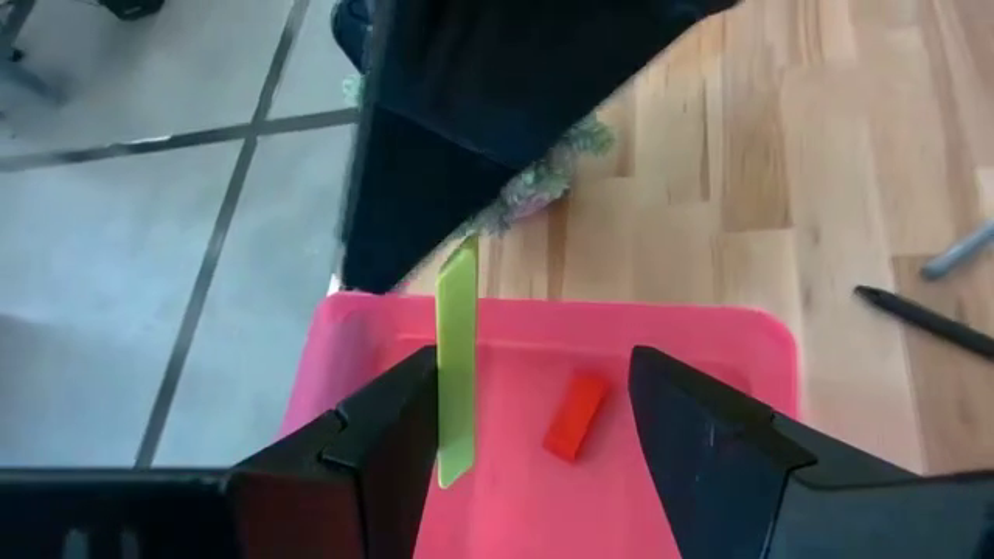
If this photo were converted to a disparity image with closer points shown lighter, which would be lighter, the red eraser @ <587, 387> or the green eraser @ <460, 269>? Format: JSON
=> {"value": "the green eraser"}
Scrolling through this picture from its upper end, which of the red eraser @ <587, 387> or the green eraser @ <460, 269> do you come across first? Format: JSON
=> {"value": "the green eraser"}
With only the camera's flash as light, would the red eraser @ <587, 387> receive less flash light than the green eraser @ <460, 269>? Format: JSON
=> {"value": "yes"}
